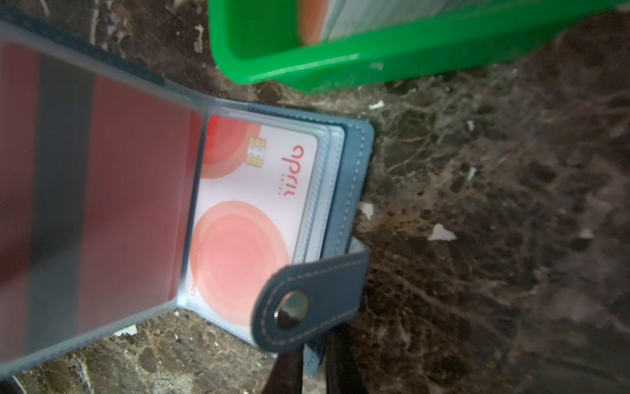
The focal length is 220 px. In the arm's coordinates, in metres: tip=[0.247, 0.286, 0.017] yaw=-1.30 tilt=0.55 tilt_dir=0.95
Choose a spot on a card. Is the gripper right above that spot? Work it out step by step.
Card: pixel (251, 191)
Spot straight below the gripper: (313, 329)
Error right in the picture ≈ -0.024 m
Error up in the picture ≈ 0.055 m
Picture right, in the arm's axes = (cos(yaw), sin(yaw)) = (cos(-1.30), sin(-1.30)) = (0.267, -0.964)
Picture up, in the arm's axes = (-sin(yaw), cos(yaw)) = (0.964, 0.267)
Move = error right × picture right + error up × picture up = -0.024 × (0.267, -0.964) + 0.055 × (0.964, 0.267) = (0.047, 0.038) m
Goal = tip + move = (0.247, 0.286) + (0.047, 0.038) = (0.294, 0.324) m
Length of the move = √(0.047² + 0.038²) = 0.060 m
Lined up (within 0.02 m)? 0.060 ≥ 0.02, so no
